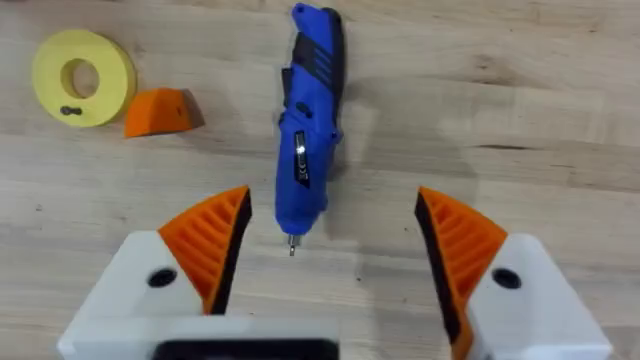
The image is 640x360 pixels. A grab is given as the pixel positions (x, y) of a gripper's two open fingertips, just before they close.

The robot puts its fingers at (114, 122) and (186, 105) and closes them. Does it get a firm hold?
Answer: Yes

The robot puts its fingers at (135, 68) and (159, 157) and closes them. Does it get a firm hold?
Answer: Yes

